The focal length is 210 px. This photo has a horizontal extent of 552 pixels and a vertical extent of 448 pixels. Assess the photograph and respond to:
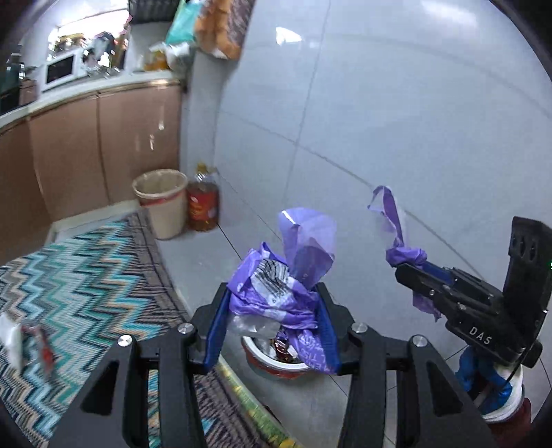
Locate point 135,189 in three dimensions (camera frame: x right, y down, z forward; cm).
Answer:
(-61.9, -19.0, 78.5)

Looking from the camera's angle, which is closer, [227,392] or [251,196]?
[227,392]

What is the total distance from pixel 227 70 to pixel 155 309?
3.069ft

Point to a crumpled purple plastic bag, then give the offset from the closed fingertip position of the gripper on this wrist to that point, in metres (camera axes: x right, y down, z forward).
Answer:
[286,275], offset (0.006, -0.014, -0.030)

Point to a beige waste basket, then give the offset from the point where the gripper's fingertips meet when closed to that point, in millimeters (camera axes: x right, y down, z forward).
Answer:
(160,202), offset (-487, -163, 680)

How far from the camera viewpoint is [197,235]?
1053mm

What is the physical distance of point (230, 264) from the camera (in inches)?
37.35

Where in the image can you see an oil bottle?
[204,203]

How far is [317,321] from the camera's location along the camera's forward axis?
98 mm

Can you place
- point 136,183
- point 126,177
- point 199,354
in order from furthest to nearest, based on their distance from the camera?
point 126,177
point 136,183
point 199,354

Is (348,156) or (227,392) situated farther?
(348,156)

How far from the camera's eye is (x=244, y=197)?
0.815 m

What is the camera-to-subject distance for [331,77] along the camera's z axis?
35.8cm

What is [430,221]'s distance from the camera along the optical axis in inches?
11.11

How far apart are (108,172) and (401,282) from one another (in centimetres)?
126.5

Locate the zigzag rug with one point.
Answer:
(86,275)

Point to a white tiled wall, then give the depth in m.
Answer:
(379, 120), 0.311 m

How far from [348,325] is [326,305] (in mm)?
17

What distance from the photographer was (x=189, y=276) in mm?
847

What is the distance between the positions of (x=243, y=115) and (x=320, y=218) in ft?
2.393

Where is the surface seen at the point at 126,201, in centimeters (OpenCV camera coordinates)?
(-86.1, -17.7, 101.5)

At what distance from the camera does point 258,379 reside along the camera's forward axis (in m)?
0.567

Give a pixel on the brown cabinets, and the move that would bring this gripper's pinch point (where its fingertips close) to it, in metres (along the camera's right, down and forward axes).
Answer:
[103,145], offset (-0.866, -0.476, 0.615)
